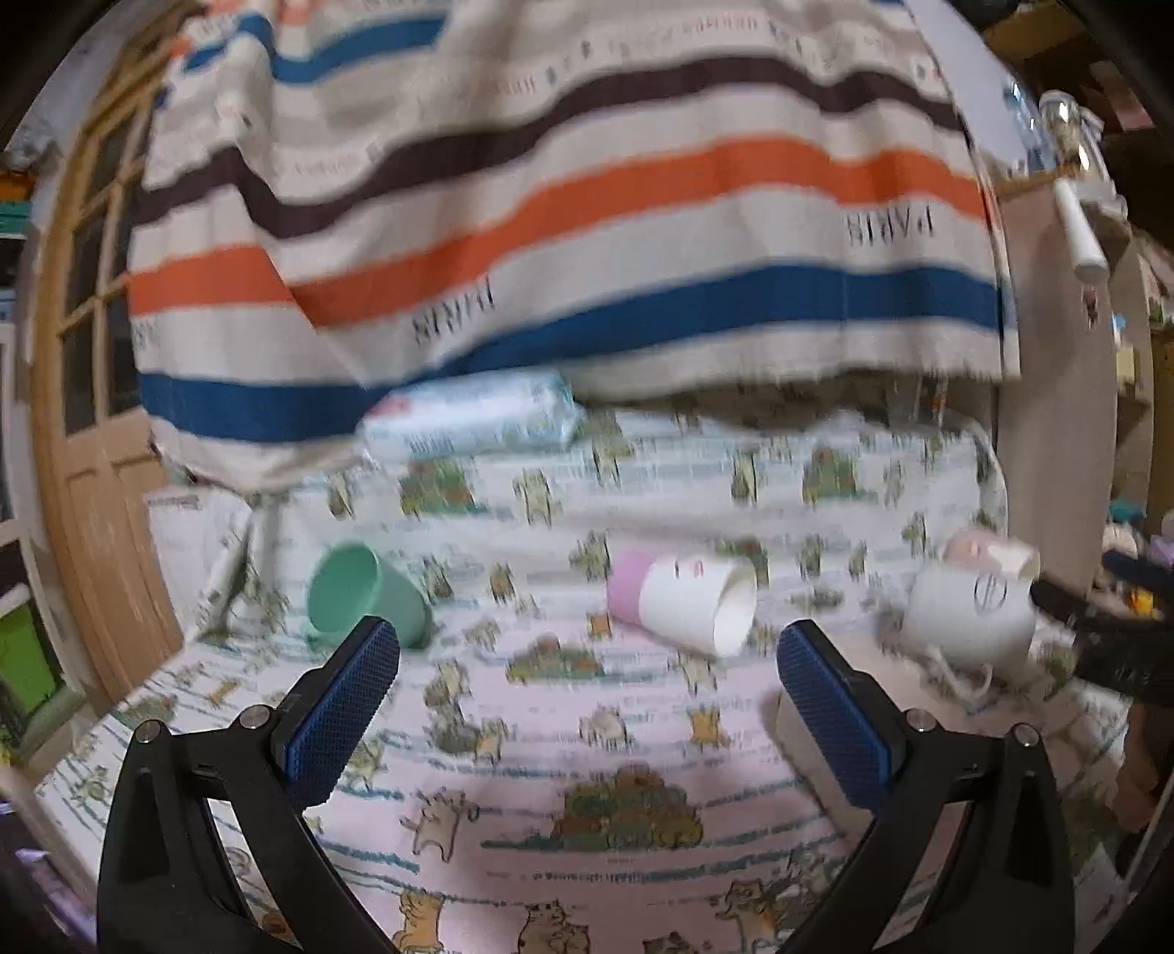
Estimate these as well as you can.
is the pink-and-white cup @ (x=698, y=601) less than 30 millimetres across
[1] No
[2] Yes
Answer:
1
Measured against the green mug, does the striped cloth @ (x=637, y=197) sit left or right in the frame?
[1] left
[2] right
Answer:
2
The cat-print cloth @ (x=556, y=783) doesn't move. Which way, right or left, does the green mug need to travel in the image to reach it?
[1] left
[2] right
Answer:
2
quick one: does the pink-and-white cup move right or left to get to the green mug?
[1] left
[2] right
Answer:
1
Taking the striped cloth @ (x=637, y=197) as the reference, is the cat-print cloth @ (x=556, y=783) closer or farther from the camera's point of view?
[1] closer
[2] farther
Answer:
1
